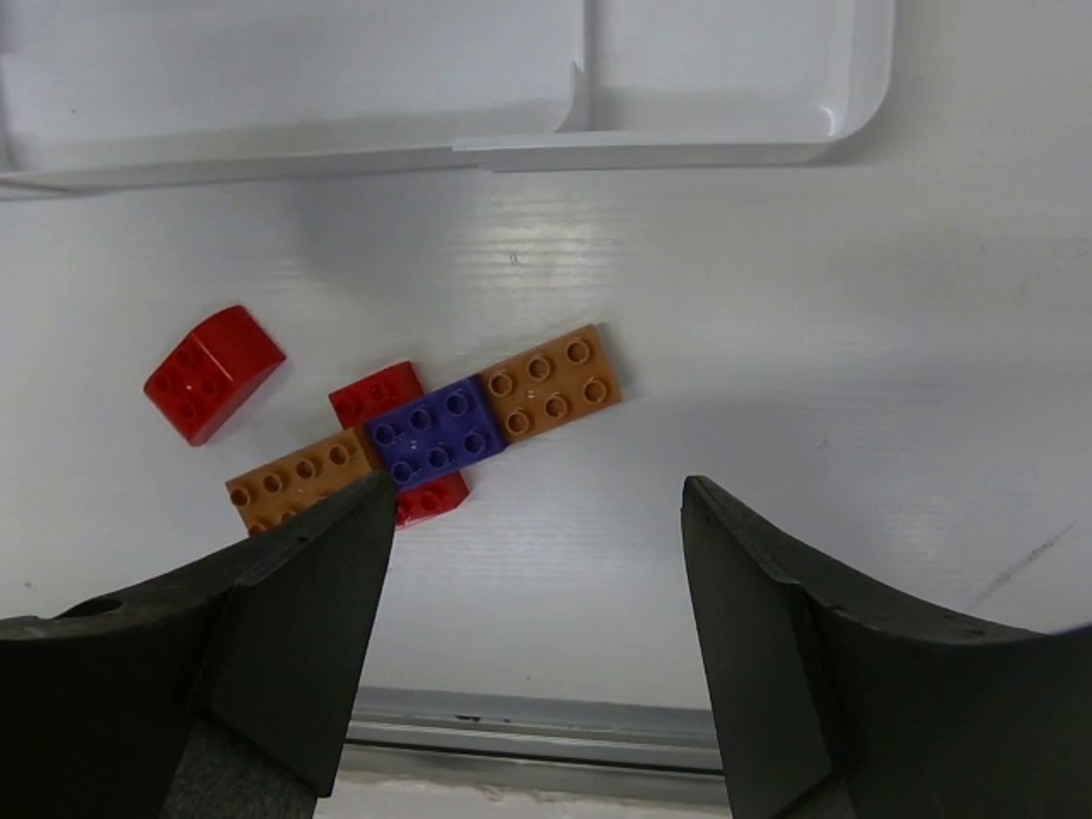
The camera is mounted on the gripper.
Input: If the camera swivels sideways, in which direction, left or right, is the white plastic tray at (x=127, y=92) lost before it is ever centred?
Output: right
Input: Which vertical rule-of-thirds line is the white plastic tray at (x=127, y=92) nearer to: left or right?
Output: left
